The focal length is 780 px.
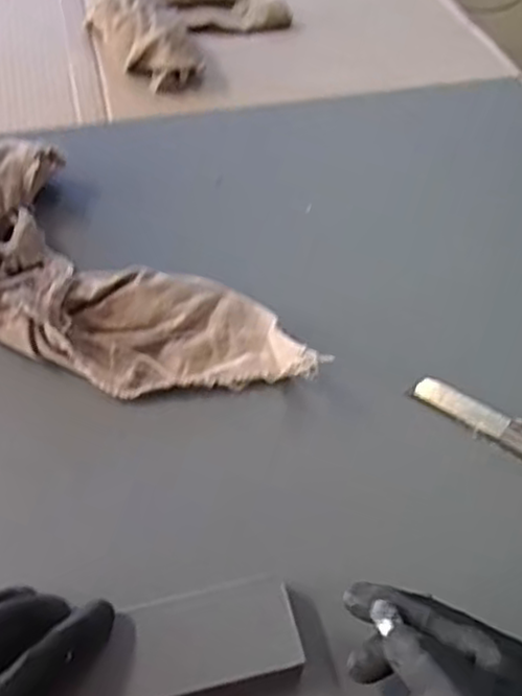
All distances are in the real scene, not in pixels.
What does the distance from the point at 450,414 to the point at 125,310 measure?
0.22 meters

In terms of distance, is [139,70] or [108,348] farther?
[139,70]

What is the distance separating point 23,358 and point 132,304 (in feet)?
0.25

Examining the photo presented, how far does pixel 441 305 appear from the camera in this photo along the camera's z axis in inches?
31.43

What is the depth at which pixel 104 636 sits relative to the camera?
378mm

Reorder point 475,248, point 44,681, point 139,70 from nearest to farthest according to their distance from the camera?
1. point 44,681
2. point 139,70
3. point 475,248

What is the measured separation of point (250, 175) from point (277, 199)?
1.46 inches

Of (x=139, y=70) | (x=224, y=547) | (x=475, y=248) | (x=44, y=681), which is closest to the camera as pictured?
(x=44, y=681)

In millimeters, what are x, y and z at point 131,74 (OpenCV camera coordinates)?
(-109, -229, 670)

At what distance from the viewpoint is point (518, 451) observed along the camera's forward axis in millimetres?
475

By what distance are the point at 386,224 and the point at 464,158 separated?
0.306 ft

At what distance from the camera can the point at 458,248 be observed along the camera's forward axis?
0.78 metres

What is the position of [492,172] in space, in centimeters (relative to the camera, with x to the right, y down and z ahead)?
(21.7, -16.4, 75.5)

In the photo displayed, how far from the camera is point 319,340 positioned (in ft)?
2.67

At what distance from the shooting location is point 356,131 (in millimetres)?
747

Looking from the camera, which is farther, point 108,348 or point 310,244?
point 310,244

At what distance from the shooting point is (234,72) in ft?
2.29

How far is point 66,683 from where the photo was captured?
1.175ft

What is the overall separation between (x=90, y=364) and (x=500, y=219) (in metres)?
0.46

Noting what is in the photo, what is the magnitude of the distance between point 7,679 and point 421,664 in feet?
0.61

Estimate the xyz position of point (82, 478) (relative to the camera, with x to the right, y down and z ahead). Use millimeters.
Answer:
(-111, 81, 474)

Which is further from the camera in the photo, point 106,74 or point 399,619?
point 106,74

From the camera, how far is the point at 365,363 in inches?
32.17
